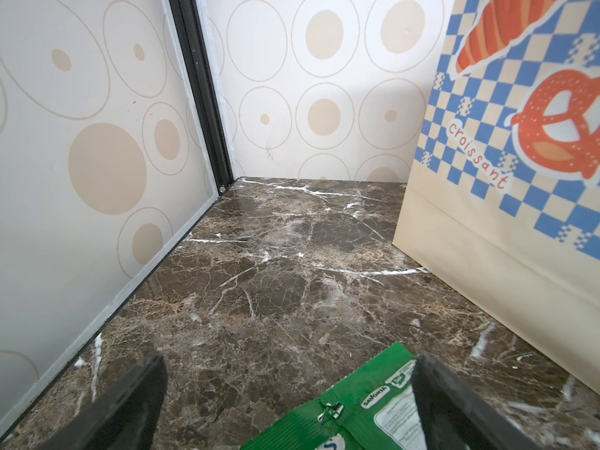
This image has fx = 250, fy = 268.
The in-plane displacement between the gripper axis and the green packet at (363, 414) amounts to 4.5 cm to the right and 7.7 cm down.
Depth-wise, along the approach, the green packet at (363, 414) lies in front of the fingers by 2.5 cm.
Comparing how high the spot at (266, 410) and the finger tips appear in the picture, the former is lower.
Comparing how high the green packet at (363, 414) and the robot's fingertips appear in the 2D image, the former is lower.
